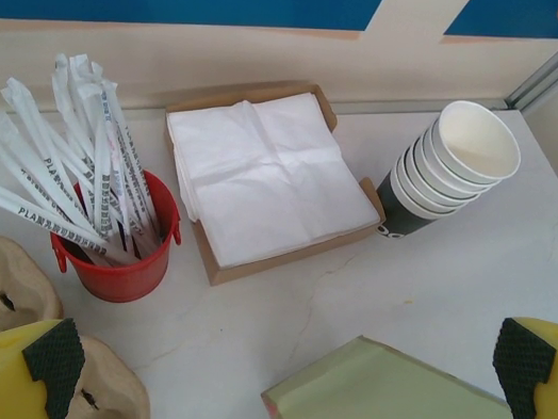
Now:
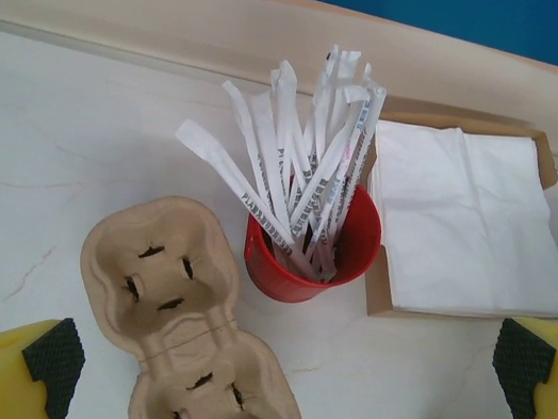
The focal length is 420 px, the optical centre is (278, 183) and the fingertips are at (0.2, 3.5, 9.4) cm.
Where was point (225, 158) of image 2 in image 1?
out of view
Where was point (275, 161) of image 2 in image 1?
[44, 171]
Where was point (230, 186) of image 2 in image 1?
out of view
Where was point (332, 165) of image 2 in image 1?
[106, 160]
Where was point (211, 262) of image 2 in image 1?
[22, 285]
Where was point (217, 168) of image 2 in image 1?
out of view
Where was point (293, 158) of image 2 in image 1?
[67, 165]
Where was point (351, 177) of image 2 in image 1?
[133, 166]
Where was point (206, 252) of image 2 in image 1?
[13, 278]
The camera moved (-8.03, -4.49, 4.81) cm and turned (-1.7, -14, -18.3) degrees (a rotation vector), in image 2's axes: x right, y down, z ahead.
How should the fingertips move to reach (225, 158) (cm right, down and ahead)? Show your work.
In image 1: out of view, so can't triangulate
Estimated depth ~ 26.0 cm
Right of the camera = (x - centre x) * depth / focal length = (225 - 278) * 26.0 / 420 = -3.3 cm
Down from the camera = (y - centre y) * depth / focal length = (158 - 183) * 26.0 / 420 = -1.5 cm
Offset = (right, down, depth) - fingertips = (-3.3, -1.5, 26.0) - (0.2, 3.5, 9.4) = (-3.5, -5.0, 16.6) cm
Would closing now pinch that exact spot? no
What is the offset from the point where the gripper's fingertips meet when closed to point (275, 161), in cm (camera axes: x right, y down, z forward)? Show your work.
In image 1: (44, 171)
Lens distortion: small
Corrected for the turn = (44, 171) rotated by (1.7, 14, 18.3) degrees = (178, 109)
Parallax in x = 178 - 275 = -97 px
Pixels from centre = 178 - 278 = -100 px
Depth = (focal length * move right - pixels from centre * move ahead) / parallax = (420 * (-8.03) - (-100) * 4.81) / (-97) = (-3372.6 - (-481)) / (-97) = -2891.6 / (-97) = 29.8 cm
Right of the camera = (x - centre x) * depth / focal length = (275 - 278) * 29.8 / 420 = -0.2 cm
Down from the camera = (y - centre y) * depth / focal length = (161 - 183) * 29.8 / 420 = -1.6 cm
Offset = (right, down, depth) - fingertips = (-0.2, -1.6, 29.8) - (0.2, 3.5, 9.4) = (-0.4, -5.1, 20.4) cm
Would closing now pinch that exact spot? no
